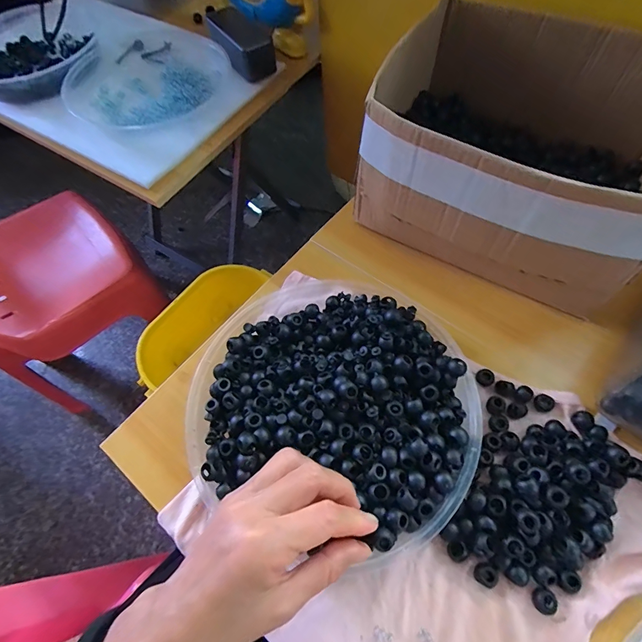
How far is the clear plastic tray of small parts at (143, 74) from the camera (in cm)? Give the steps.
Edges: (61, 96), (227, 62)
True size ≈ 27.1 cm
Size in the image = sqrt((227 - 61)^2 + (96 - 62)^2) = 169 px
Focal length ≈ 370 px
Distance = focal length * true size / size in the image = 370 * 27.1 / 169 = 59.3 cm
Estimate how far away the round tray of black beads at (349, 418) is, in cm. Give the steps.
Edges: (185, 420), (482, 420)
True size ≈ 25.7 cm
Size in the image = 482 - 185 = 297 px
Distance = focal length * true size / size in the image = 370 * 25.7 / 297 = 32.0 cm
